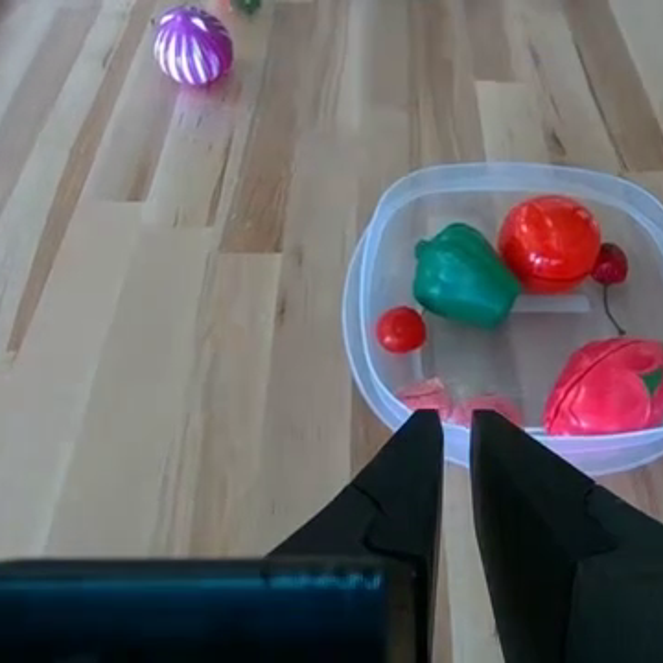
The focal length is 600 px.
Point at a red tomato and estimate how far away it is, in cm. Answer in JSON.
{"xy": [400, 330], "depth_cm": 31.6}
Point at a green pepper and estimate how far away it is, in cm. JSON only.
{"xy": [466, 286], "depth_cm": 30.4}
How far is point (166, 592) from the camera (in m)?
0.04
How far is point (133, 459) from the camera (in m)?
0.29
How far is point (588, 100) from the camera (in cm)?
46.1
